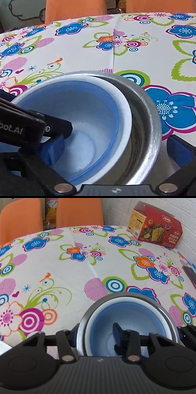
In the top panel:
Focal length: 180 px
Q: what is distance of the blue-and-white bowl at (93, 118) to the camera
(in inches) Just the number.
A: 6.2
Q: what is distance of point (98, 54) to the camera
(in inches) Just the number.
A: 12.0
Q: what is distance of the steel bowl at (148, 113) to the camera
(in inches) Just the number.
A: 4.6
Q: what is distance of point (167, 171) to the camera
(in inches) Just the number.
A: 5.2
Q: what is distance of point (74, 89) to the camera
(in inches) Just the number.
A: 6.2
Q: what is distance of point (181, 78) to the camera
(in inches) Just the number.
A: 8.7
